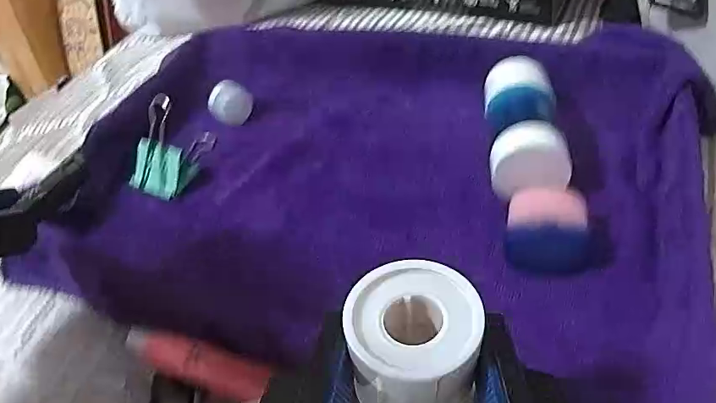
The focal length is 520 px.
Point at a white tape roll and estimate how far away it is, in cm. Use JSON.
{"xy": [411, 316], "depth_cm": 11.0}
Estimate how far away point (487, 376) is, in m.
0.100
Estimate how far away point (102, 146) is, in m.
0.280
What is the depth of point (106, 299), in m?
0.208
